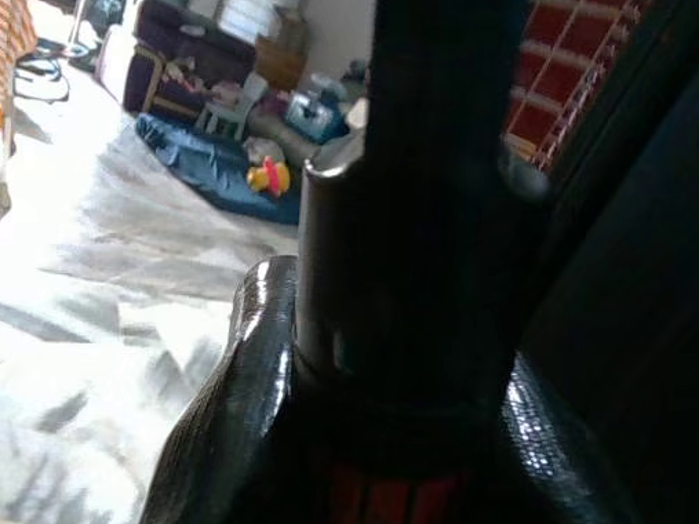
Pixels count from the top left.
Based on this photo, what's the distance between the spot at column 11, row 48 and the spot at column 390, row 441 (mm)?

approx. 2188 millimeters

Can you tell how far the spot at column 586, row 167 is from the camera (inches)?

approx. 24.9 inches

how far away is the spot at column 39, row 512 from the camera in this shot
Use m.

approx. 0.996 meters

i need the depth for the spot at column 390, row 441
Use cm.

approx. 5.8 centimeters

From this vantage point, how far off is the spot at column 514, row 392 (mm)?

approx. 64 millimeters

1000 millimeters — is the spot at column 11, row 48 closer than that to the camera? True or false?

false

